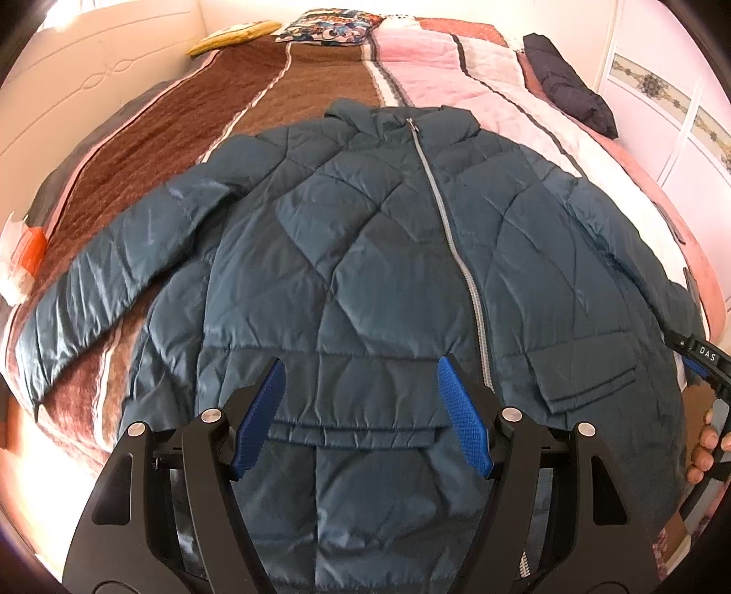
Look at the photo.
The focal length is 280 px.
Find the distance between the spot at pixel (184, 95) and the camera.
Around 53.4 cm.
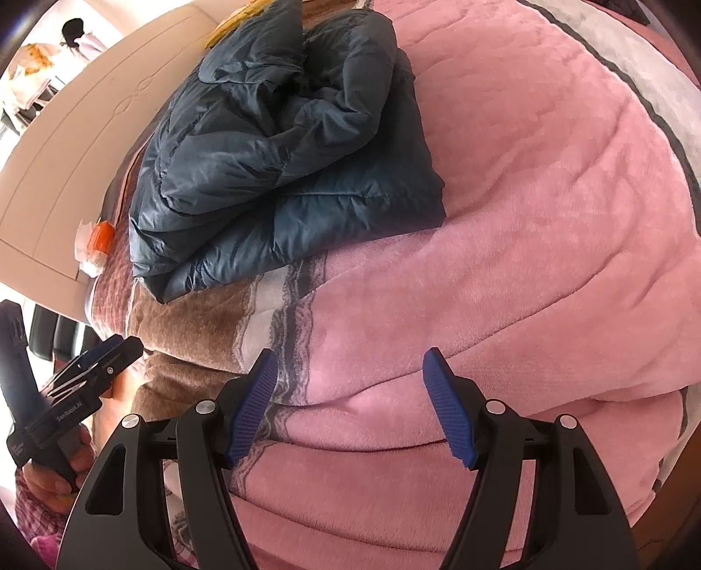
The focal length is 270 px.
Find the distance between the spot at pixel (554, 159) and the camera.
Around 13.9 cm.
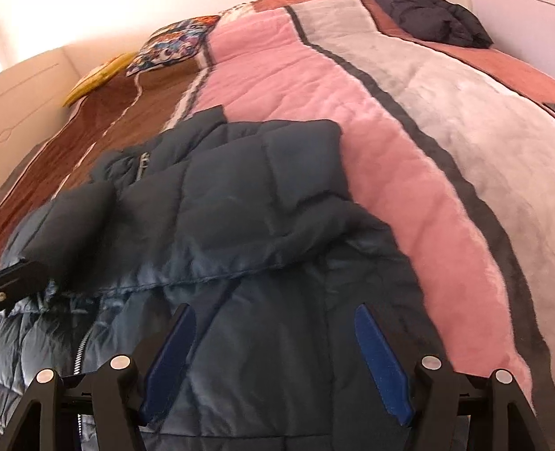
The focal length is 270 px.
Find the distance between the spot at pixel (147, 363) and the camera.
Around 6.9 cm.
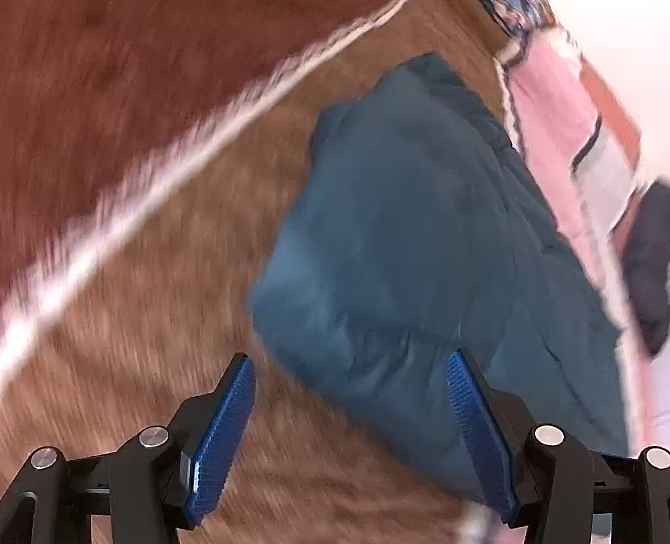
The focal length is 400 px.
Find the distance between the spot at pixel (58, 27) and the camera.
Around 15.8 cm.
